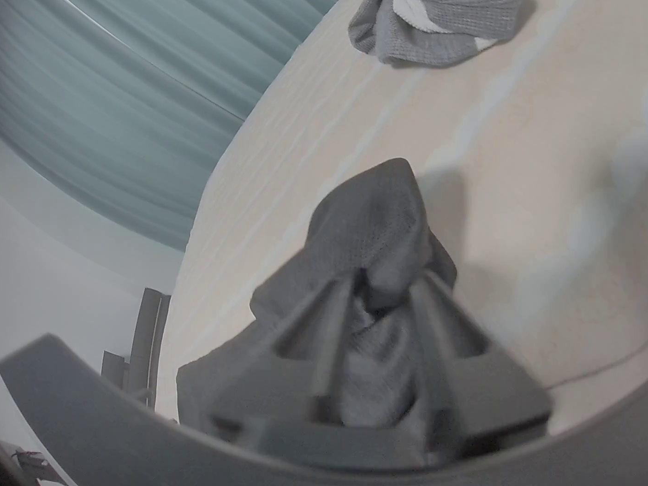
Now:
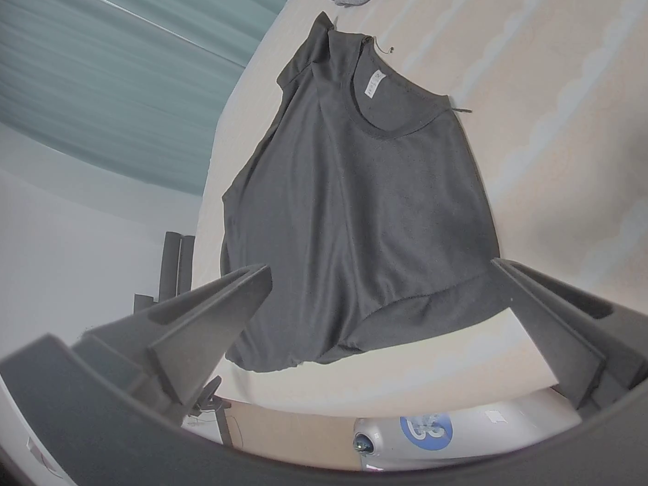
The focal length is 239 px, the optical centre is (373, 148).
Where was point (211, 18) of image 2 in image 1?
[209, 62]
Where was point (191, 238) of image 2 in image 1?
[168, 297]
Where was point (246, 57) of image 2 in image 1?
[246, 111]
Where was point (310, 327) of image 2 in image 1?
out of view
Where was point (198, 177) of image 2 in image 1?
[183, 234]
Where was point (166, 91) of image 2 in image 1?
[155, 136]
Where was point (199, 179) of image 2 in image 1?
[183, 236]
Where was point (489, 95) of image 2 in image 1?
out of view
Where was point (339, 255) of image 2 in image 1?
out of view
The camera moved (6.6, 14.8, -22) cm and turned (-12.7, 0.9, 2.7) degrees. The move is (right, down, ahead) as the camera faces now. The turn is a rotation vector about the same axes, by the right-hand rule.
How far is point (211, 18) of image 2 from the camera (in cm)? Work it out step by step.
Same point in image 1: (209, 62)
Lens distortion: too large to triangulate
Estimated depth ~ 120.0 cm
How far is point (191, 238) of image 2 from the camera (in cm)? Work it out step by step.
Same point in image 1: (168, 297)
Lens distortion: too large to triangulate
Estimated depth ~ 187.2 cm
